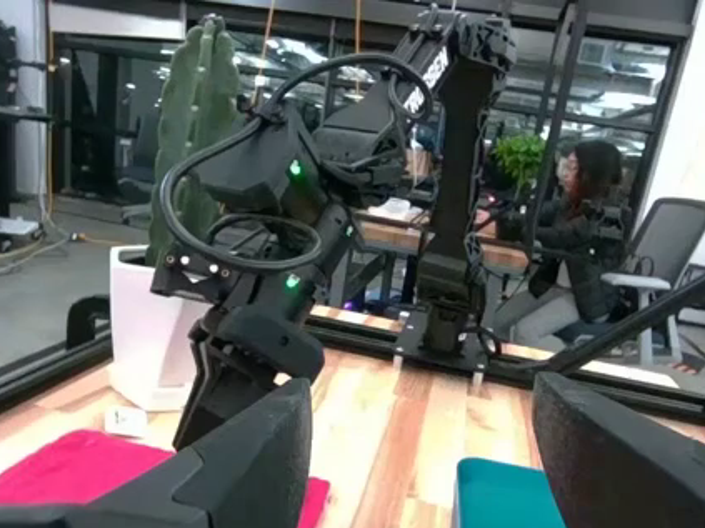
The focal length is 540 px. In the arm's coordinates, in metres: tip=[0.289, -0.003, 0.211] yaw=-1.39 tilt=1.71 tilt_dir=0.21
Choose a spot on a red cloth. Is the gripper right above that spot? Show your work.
Red cloth: at (89, 460)
Going straight down, the gripper lands: below the picture
Offset right in the picture ≈ -0.198 m
Offset up in the picture ≈ 0.286 m
Picture right, in the arm's axes = (cos(yaw), sin(yaw)) = (cos(-1.39), sin(-1.39)) = (0.180, -0.984)
Picture up, in the arm's axes = (-sin(yaw), cos(yaw)) = (0.984, 0.180)
Move = offset right × picture right + offset up × picture up = -0.198 × (0.180, -0.984) + 0.286 × (0.984, 0.180) = (0.246, 0.246) m
New position = tip + move = (0.289, -0.003) + (0.246, 0.246) = (0.535, 0.243) m
Length of the move = √(0.246² + 0.246²) = 0.348 m
Lined up (within 0.02 m)? 0.348 ≥ 0.02, so no
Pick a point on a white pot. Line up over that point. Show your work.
White pot: at (152, 318)
Going straight down, the gripper lands: below the picture
Offset right in the picture ≈ -0.194 m
Offset up in the picture ≈ 0.378 m
Picture right, in the arm's axes = (cos(yaw), sin(yaw)) = (cos(-1.39), sin(-1.39)) = (0.180, -0.984)
Picture up, in the arm's axes = (-sin(yaw), cos(yaw)) = (0.984, 0.180)
Move = offset right × picture right + offset up × picture up = -0.194 × (0.180, -0.984) + 0.378 × (0.984, 0.180) = (0.337, 0.259) m
New position = tip + move = (0.289, -0.003) + (0.337, 0.259) = (0.626, 0.256) m
Length of the move = √(0.337² + 0.259²) = 0.425 m
Lined up before the move (within 0.02 m)? 0.425 ≥ 0.02, so no
